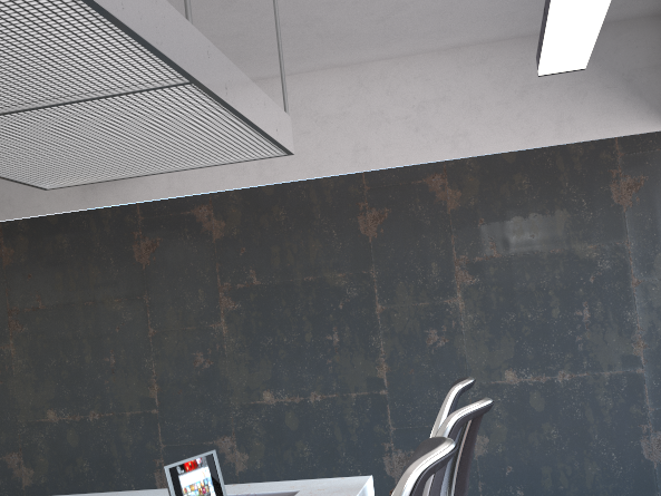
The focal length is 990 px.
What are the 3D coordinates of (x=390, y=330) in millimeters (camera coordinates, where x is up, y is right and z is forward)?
(-613, 442, 7371)

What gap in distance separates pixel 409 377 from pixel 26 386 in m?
3.09

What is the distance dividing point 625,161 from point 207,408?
11.7 ft

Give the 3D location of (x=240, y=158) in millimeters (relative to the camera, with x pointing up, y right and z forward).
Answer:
(453, -460, 5025)

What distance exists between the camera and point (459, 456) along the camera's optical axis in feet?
10.0

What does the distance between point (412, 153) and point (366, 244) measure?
76 centimetres

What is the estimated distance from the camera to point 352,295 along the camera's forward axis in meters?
7.43

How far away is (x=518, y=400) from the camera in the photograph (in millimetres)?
7191

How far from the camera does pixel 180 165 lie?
505 centimetres

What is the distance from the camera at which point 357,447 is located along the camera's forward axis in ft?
24.1

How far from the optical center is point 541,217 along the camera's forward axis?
7249 millimetres

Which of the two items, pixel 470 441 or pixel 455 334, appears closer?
pixel 470 441

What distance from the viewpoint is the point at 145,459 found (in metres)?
7.61

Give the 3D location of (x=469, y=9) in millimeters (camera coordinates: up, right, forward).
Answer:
(1531, 888, 6518)

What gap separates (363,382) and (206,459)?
4.11 m

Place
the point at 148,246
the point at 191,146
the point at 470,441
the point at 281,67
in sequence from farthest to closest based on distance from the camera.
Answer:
the point at 148,246, the point at 281,67, the point at 191,146, the point at 470,441

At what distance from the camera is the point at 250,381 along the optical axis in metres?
7.52

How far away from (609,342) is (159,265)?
133 inches

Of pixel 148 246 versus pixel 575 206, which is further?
pixel 148 246

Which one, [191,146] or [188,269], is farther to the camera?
[188,269]

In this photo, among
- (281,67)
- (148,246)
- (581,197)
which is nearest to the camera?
(281,67)

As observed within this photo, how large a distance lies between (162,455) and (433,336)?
7.53 feet

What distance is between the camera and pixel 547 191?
7.25 meters
